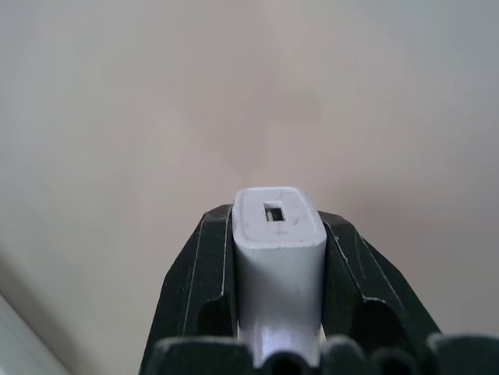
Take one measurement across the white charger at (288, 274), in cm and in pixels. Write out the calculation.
Real size ≈ 2.1 cm
Endpoints: (238, 275), (323, 274)
Size in the image = sqrt((323 - 238)^2 + (275 - 274)^2) = 85 px
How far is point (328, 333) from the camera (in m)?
0.074
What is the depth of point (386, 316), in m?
0.060
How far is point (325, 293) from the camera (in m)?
0.074
